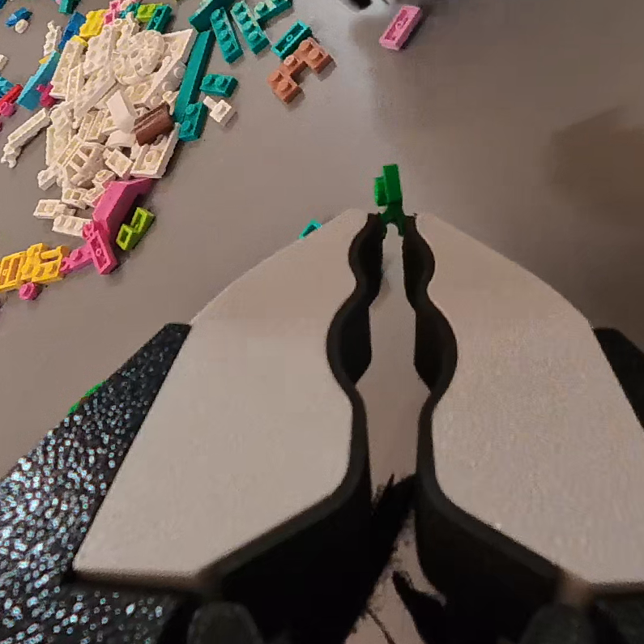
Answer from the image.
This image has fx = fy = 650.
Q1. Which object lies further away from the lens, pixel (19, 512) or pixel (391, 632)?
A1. pixel (391, 632)

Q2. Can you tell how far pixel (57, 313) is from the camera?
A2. 0.272 m

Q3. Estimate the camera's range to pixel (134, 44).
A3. 0.296 m

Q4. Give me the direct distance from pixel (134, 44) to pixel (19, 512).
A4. 0.270 m

